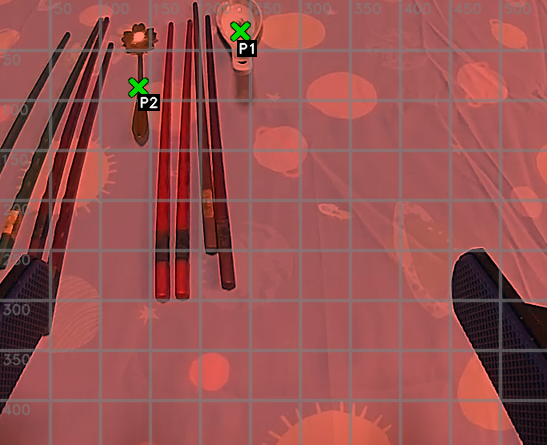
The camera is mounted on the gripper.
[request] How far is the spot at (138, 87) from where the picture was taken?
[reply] Close to 33.9 cm.
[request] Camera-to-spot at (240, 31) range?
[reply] 36.7 cm, roughly.
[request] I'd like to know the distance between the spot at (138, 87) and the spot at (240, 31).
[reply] About 9.4 cm apart.
